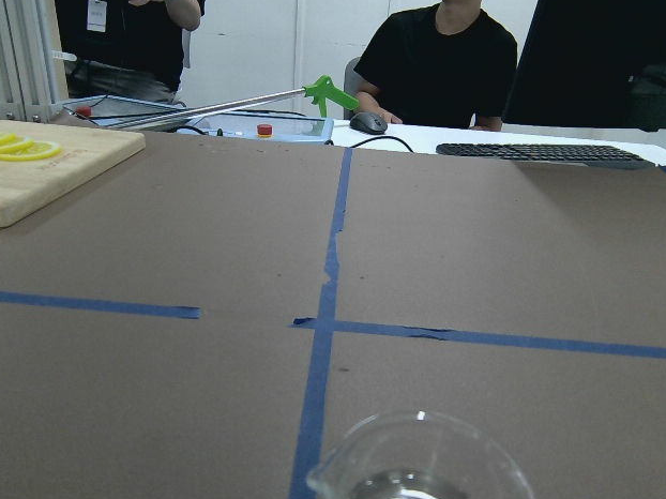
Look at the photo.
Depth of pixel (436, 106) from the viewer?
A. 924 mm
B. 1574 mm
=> B. 1574 mm
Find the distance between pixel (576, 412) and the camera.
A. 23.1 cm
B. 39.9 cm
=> A. 23.1 cm
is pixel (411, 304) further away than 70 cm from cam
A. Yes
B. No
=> B. No
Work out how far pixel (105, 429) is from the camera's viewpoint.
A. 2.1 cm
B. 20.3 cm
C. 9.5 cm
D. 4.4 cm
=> B. 20.3 cm
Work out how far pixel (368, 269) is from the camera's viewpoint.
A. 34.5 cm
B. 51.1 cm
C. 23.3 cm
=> A. 34.5 cm
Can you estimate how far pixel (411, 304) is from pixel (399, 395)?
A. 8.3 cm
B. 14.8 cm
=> A. 8.3 cm
